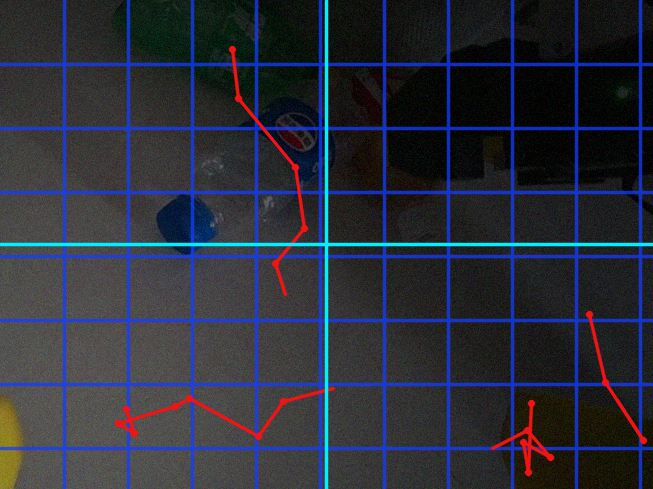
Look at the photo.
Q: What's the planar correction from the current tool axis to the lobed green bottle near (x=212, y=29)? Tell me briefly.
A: That's 1.2 inches left and 1.6 inches up.
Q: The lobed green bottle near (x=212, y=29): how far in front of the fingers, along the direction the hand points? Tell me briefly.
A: About 11.5 inches along the axis.
